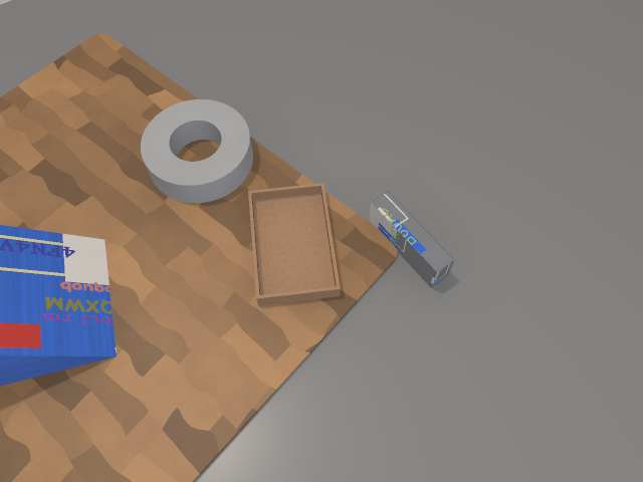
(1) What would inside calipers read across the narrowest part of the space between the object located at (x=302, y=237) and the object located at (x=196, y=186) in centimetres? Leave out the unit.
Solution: 1.2
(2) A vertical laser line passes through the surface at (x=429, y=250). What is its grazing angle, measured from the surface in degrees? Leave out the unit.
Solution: 90
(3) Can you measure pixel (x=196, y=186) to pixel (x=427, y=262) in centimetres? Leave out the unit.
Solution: 14.1
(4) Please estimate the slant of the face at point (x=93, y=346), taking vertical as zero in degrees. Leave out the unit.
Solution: 50
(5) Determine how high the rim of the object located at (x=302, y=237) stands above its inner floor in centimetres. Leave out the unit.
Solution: 0.8
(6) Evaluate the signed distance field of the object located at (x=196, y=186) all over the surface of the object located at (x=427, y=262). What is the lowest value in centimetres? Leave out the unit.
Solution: 8.2
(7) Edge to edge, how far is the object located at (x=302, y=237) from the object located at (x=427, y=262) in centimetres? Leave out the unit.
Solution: 2.4
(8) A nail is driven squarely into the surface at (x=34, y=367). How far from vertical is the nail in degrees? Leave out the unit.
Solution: 90
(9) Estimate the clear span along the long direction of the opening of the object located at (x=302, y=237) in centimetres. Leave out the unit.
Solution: 6.7
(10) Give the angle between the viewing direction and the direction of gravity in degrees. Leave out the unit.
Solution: 29
